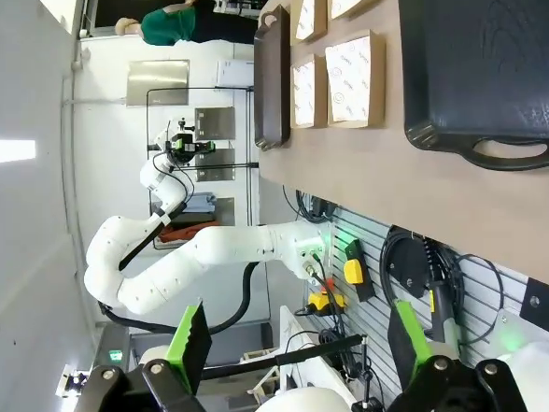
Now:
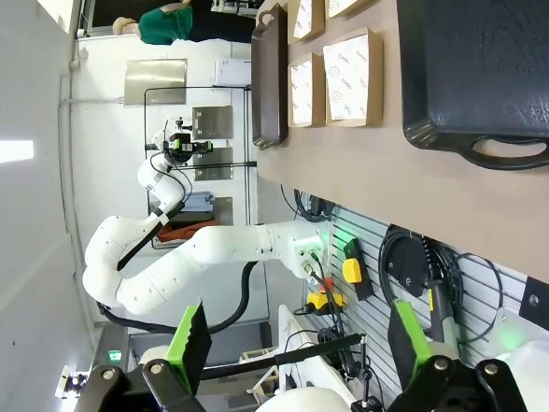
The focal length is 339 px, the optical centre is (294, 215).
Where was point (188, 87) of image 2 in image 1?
[190, 88]
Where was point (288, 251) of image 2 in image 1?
[290, 252]
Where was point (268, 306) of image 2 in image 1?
[269, 307]
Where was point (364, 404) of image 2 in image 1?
[365, 405]
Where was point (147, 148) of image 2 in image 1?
[149, 148]
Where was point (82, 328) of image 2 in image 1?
[83, 328]
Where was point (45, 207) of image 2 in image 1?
[47, 207]
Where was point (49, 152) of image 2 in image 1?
[52, 152]
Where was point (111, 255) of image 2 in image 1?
[113, 255]
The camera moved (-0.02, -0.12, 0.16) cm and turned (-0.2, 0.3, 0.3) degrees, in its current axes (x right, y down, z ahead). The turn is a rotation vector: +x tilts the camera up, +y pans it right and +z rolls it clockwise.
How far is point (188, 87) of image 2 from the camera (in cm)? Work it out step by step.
In image 1: (190, 88)
Lens distortion: too large to triangulate
Depth ~ 400.0 cm
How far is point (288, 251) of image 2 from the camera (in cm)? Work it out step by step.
In image 1: (290, 252)
Lens distortion: small
Corrected for the turn = (290, 252) rotated by (0.2, -0.3, -0.3) degrees = (288, 251)
Parallax in x = 288 - 288 = 0 px, too small to triangulate
Depth ~ 100.3 cm
